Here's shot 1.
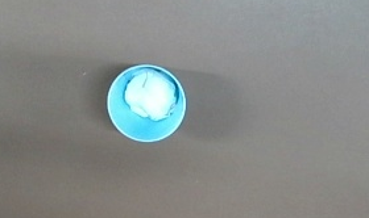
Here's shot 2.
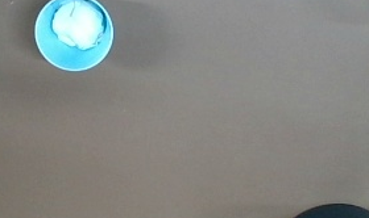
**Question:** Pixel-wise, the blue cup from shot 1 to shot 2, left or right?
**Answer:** Left.

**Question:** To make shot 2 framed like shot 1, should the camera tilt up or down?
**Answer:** Up.

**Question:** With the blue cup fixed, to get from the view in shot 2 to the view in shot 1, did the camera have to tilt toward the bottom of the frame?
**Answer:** No.

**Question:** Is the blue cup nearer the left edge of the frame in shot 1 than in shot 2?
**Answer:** No.

